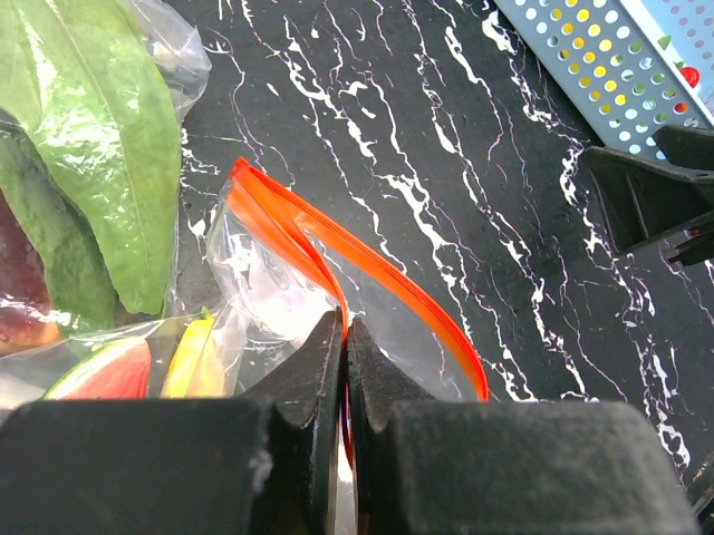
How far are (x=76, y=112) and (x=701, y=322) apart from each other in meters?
0.51

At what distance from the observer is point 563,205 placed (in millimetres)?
367

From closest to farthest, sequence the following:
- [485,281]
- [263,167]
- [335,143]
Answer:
[263,167]
[335,143]
[485,281]

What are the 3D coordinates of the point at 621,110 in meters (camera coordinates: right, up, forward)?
(0.231, 0.135, 0.366)

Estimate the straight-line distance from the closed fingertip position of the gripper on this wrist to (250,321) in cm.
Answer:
9.9

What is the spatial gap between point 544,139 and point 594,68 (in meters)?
0.07

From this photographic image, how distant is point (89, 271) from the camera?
0.19 metres

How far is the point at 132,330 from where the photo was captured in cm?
20.0

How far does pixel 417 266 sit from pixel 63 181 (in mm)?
210

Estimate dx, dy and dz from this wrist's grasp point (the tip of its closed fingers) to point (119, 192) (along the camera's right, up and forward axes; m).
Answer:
(-0.093, 0.051, 0.030)

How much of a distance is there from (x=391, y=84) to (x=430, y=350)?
0.645 ft

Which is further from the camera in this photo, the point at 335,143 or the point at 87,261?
the point at 335,143

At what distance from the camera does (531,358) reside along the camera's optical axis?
322mm

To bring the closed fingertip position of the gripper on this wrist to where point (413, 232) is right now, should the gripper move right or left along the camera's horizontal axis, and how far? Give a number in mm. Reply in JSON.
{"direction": "right", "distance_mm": 47}

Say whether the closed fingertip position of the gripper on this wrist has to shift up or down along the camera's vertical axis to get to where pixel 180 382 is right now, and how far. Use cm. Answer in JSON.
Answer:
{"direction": "down", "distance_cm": 3.3}

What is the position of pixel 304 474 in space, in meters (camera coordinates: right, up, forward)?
(-0.005, -0.024, 0.052)

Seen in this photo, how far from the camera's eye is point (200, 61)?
0.698 feet

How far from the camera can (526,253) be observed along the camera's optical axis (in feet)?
1.12

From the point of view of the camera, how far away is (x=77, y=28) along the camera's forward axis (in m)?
0.17

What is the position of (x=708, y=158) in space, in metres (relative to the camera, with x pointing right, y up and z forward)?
(0.269, 0.083, 0.322)

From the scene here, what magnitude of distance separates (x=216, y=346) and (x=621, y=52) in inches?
14.47

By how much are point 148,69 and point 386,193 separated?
0.17 metres

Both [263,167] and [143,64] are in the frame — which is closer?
[143,64]

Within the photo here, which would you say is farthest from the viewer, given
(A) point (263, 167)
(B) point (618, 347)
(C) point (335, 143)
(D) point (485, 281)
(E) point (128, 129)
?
(B) point (618, 347)

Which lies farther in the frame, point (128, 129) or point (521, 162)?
point (521, 162)

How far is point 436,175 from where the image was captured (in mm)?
323

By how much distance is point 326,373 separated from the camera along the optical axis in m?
0.09
